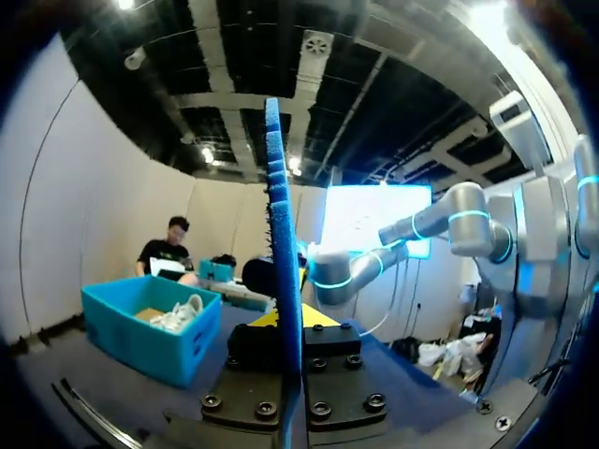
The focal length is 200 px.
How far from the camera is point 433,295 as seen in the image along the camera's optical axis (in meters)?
2.041

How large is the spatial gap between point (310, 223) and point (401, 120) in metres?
3.885

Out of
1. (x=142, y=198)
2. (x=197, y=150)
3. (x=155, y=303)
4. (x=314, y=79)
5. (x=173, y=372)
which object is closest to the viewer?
(x=173, y=372)

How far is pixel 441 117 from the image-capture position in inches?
126.65

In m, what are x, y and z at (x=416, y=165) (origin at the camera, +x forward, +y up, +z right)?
(5.172, 2.009, 3.705)

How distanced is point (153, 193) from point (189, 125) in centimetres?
433.5

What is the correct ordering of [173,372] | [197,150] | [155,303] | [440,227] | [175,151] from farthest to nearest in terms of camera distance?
1. [197,150]
2. [175,151]
3. [155,303]
4. [440,227]
5. [173,372]

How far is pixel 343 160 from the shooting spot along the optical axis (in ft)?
19.473

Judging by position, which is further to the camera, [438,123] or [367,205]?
[438,123]

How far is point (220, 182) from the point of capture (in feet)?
8.323

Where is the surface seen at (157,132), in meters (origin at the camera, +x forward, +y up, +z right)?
(4.403, 2.971, -4.286)

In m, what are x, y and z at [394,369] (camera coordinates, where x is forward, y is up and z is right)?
(0.441, -0.434, 0.298)

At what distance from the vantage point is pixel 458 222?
35.8 centimetres

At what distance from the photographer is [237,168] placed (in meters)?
6.624

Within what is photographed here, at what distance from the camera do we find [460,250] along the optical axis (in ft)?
1.163

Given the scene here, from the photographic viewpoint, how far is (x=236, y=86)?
3593 millimetres

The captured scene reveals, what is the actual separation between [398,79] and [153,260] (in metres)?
4.858

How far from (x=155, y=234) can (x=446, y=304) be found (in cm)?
398.4

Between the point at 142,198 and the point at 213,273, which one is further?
the point at 142,198

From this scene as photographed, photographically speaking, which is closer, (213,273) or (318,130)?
(213,273)

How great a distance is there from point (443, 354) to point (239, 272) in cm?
267.9

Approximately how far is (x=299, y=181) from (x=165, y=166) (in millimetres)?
5176

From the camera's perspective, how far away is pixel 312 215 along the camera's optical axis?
7.475ft
